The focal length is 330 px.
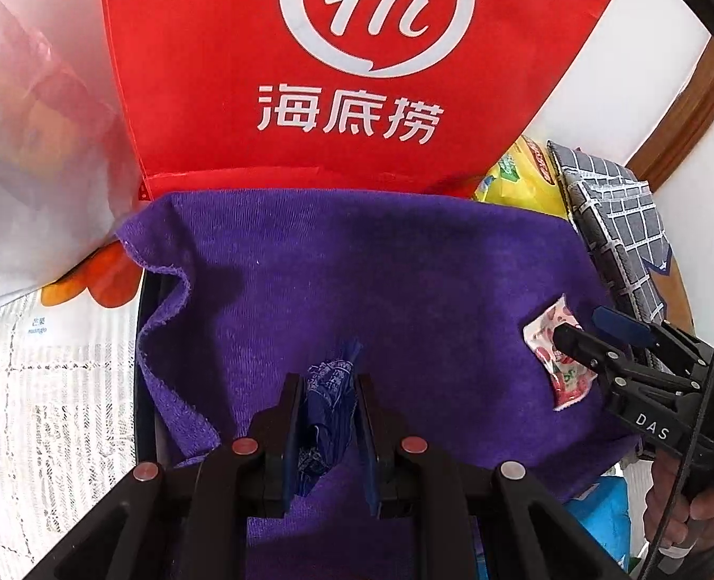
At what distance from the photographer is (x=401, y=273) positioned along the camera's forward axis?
20.7cm

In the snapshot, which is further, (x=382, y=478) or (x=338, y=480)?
(x=338, y=480)

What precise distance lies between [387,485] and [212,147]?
163mm

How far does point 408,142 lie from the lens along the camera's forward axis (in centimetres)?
16.6

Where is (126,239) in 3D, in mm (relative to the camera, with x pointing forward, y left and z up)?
(130, 113, 26)

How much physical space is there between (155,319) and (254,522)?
104 millimetres

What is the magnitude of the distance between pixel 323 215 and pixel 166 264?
95mm

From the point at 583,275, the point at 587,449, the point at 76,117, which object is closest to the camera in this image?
the point at 76,117

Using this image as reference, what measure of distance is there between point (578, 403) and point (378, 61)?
0.835 feet

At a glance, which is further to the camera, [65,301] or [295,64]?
[65,301]

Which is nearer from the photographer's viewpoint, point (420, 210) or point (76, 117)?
point (76, 117)

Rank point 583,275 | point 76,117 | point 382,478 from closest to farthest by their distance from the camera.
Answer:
1. point 382,478
2. point 76,117
3. point 583,275

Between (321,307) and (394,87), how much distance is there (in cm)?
12.5

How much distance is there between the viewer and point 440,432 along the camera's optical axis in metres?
0.16

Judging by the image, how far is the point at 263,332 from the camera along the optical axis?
0.550 feet

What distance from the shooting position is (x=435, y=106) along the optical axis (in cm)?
14.6

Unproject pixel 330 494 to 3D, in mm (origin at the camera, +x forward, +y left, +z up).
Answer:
(133, 11, -98)

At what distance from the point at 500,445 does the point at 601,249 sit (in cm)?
20.5

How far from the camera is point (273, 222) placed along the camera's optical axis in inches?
7.16

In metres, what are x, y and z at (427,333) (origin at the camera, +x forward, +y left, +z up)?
(0.193, -0.043, -0.026)

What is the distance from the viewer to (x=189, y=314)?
0.15 metres

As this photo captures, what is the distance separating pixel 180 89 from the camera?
10.8 centimetres

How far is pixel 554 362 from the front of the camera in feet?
0.63
